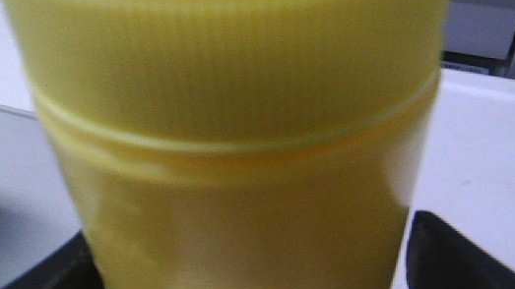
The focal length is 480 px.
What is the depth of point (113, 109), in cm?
7.0
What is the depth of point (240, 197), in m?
0.07
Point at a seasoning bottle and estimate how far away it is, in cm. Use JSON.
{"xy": [239, 89], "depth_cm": 6.6}
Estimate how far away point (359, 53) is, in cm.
7.2
